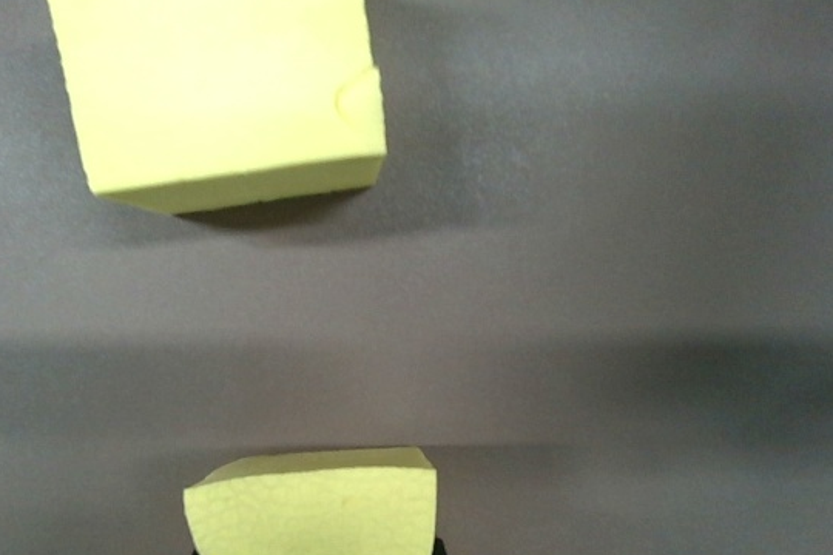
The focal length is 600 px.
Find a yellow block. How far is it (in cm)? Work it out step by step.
Position in the image: (222, 94)
Endpoints: (70, 97), (380, 97)
Size in the image = 380 - 70 = 310 px
Physical size ≈ 6.4 cm
Distance = focal length * physical size / size in the image = 600 * 6.4 / 310 = 12.4 cm
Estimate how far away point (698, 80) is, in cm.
17.9
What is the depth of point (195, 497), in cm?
13.7
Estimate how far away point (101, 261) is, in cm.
18.6
